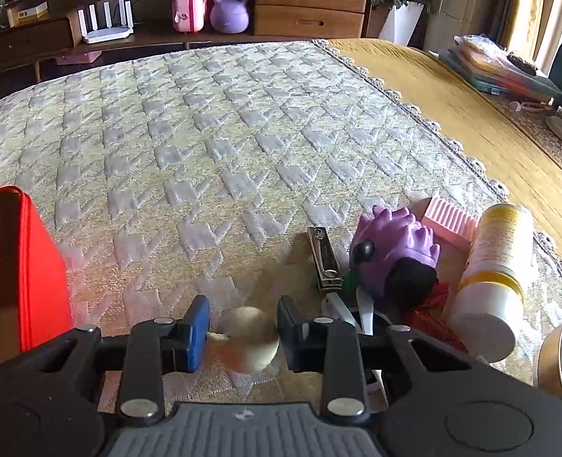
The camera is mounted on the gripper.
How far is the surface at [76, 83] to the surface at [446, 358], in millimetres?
427 millimeters

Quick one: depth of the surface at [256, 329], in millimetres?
137 millimeters

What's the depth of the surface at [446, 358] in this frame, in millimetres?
78 millimeters

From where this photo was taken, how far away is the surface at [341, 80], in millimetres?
395 millimeters

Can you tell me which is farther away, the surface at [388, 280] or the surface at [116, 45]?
the surface at [116, 45]

